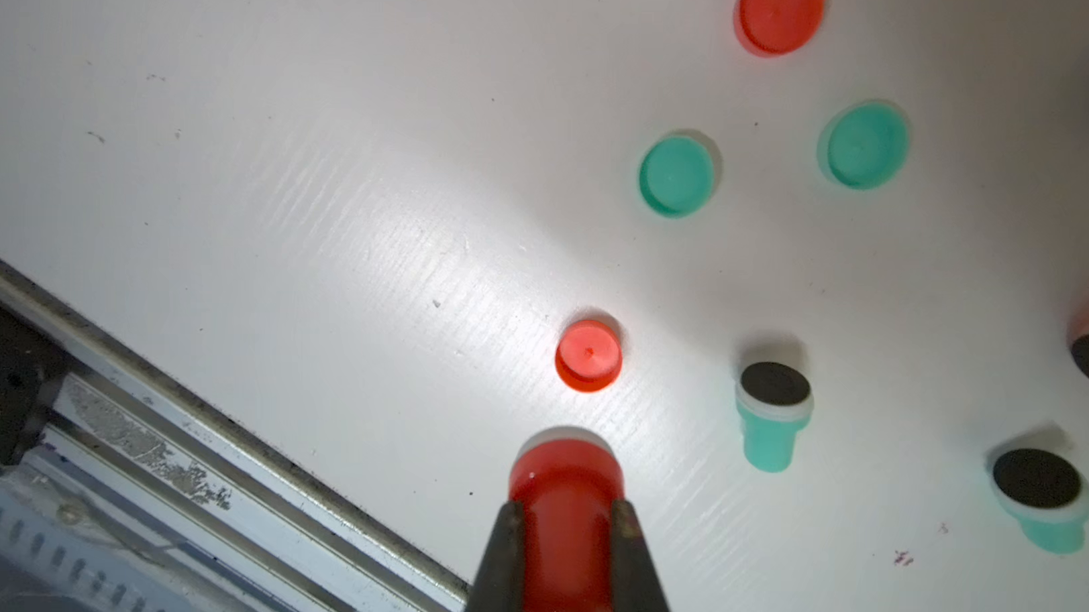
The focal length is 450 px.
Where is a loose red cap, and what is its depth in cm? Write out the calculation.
Pixel: (588, 356)
Endpoints: (589, 319), (589, 392)
Size in the image = 392 - 319 = 73 px
Actual size: about 2.8 cm
Distance from the camera = focal length * actual size / size in the image = 450 * 2.8 / 73 = 17.3 cm
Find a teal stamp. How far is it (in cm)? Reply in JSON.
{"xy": [772, 416], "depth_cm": 15.7}
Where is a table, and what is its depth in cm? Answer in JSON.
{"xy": [260, 161], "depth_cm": 17.1}
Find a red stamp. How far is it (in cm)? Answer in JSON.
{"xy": [567, 474], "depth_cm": 9.0}
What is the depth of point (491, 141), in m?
0.16
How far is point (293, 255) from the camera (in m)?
0.18
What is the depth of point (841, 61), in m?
0.15
